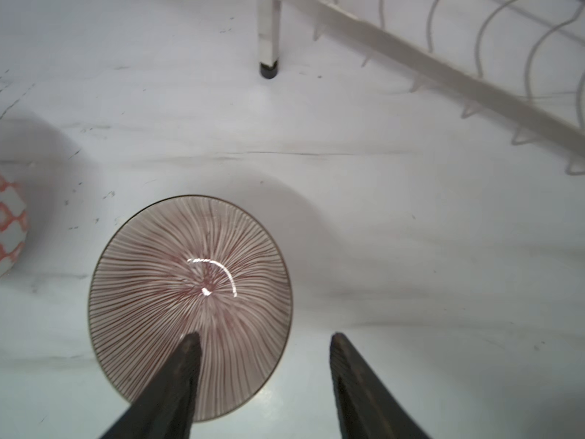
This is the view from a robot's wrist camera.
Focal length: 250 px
farther from viewpoint point (458, 41) vs point (244, 321):
Point (458, 41).
camera-to-point (61, 48) distance:
19 centimetres.
measured depth of point (39, 173):
18 centimetres.
depth to point (301, 254):
20 centimetres.
lens-to-point (39, 393) distance:
17 centimetres.
point (15, 94) distance to camera:
18 centimetres.
direct distance point (39, 173)–point (39, 393):
17 centimetres.
